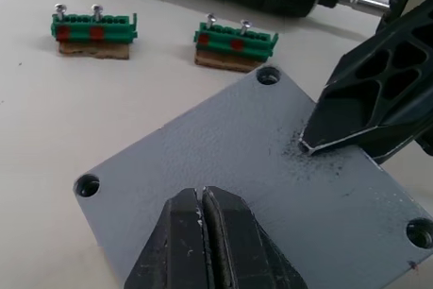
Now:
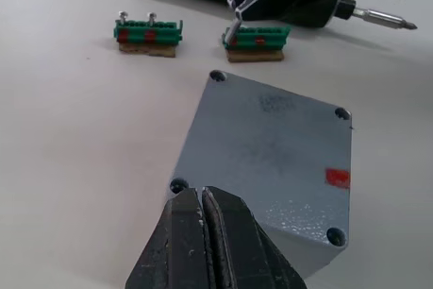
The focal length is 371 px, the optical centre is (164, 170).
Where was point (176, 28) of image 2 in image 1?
[129, 24]
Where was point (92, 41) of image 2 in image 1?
[25, 40]
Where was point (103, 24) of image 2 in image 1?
[39, 18]
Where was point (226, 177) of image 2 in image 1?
hidden
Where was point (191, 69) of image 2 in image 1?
[149, 74]
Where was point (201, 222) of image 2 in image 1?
on the gripper
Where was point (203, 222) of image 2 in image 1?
on the gripper
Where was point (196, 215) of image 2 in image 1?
on the gripper
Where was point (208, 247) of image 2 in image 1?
on the gripper
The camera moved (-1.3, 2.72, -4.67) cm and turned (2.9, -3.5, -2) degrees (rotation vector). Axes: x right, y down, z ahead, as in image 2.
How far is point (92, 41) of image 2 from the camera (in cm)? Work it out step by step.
Same point in image 1: (25, 40)
Lens distortion: small
Corrected for the turn = (25, 40) rotated by (-2.9, 3.5, 2) degrees = (56, 59)
Shift in x = 56 - 92 = -36 px
Pixels from centre = 56 - 164 = -108 px
Depth = (focal length * move right - pixels from centre * move ahead) / shift = (371 * (-1.3) - (-108) * (-4.67)) / (-36) = (-482.3 - 504.36) / (-36) = -986.66 / (-36) = 27.4 cm
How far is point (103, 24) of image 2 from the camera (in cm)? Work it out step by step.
Same point in image 1: (39, 18)
Lens distortion: small
Corrected for the turn = (39, 18) rotated by (-2.9, 3.5, 2) degrees = (71, 38)
Shift in x = 71 - 103 = -32 px
Pixels from centre = 71 - 164 = -93 px
Depth = (focal length * move right - pixels from centre * move ahead) / shift = (371 * (-1.3) - (-93) * (-4.67)) / (-32) = (-482.3 - 434.31) / (-32) = -916.61 / (-32) = 28.6 cm
